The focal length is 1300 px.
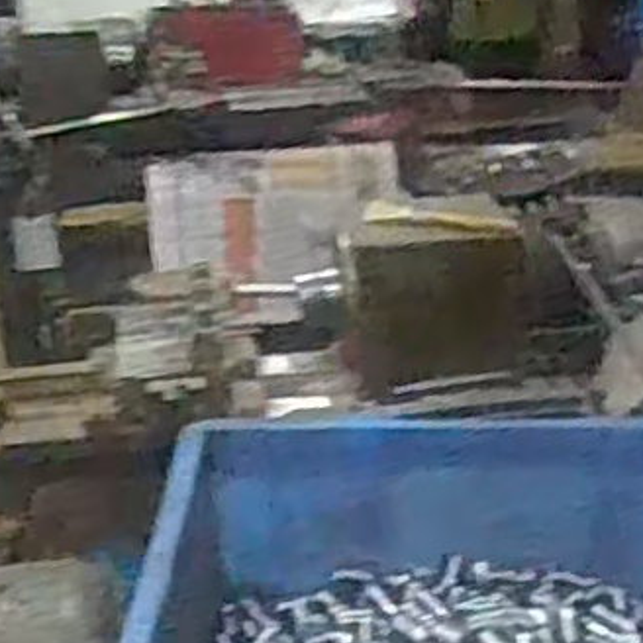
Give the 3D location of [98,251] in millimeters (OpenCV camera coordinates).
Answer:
(-493, -151, 2944)

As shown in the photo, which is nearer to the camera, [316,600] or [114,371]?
[316,600]

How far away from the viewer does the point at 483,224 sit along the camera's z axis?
1.380 m

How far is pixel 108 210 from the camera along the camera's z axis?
2.943m

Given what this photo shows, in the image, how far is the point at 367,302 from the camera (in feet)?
4.490

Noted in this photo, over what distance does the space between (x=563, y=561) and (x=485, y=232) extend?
54.0 cm

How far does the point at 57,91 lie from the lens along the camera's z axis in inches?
112.84

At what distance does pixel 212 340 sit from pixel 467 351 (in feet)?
0.896

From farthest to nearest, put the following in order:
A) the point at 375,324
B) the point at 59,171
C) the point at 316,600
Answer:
the point at 59,171 → the point at 375,324 → the point at 316,600

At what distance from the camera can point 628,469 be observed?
88.0 centimetres

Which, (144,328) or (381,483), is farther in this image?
(144,328)

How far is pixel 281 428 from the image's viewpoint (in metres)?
0.881

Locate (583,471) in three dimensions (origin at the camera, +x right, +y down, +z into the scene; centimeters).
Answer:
(18.2, 10.4, 88.6)

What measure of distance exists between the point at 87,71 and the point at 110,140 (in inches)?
6.05

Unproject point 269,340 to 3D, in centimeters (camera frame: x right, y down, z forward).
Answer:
(-5.9, 2.3, 151.1)

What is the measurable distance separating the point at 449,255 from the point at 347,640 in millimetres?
649

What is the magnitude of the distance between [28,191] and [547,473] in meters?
2.204

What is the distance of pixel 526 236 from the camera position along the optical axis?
1.369 m

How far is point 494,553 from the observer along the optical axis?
2.975ft

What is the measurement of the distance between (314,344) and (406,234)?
7.48 inches

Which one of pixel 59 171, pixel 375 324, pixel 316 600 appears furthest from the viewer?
pixel 59 171

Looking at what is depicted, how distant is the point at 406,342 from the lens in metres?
1.376

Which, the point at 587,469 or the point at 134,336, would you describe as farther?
the point at 134,336
